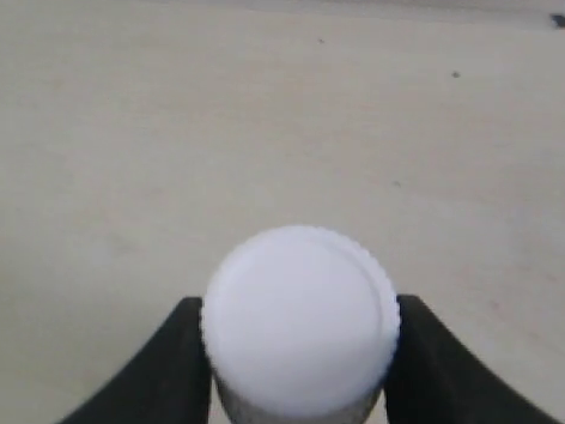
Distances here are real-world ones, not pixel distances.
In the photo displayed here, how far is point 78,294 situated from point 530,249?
0.18 m

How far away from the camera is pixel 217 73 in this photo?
0.30m

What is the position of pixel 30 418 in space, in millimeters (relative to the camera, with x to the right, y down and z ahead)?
(-95, 77, 232)

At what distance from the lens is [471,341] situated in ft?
0.63

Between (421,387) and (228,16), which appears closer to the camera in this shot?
(421,387)

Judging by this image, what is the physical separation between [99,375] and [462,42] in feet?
0.67

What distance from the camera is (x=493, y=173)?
220 mm

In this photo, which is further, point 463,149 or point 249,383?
point 463,149

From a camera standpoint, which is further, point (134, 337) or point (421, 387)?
point (134, 337)

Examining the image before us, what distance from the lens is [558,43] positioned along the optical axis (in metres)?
0.24

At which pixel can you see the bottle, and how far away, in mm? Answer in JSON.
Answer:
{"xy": [301, 333], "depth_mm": 97}

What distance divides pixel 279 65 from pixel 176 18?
8.3 centimetres

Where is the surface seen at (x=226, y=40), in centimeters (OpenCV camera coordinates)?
(-2.9, -9.1, 30.9)

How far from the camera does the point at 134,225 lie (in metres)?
0.26

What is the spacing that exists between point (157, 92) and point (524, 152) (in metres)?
0.18

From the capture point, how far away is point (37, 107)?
330 mm

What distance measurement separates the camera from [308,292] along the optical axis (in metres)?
0.10

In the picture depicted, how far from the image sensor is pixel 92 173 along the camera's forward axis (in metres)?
0.29
